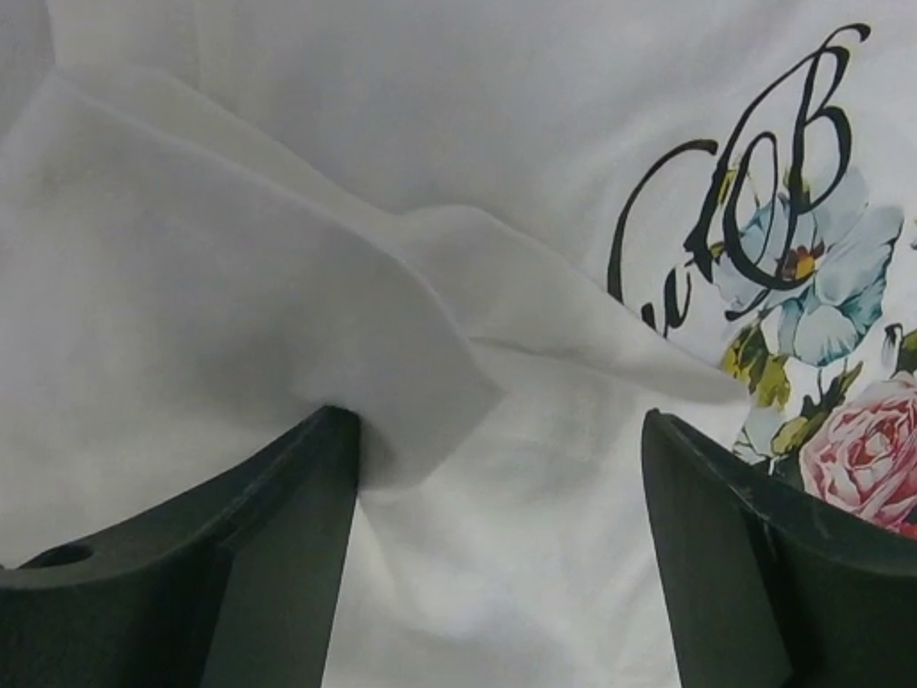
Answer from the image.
<question>How far off is the white cloth at (331,147) from the hand's fingertips, in millimetres?</question>
<answer>65mm.</answer>
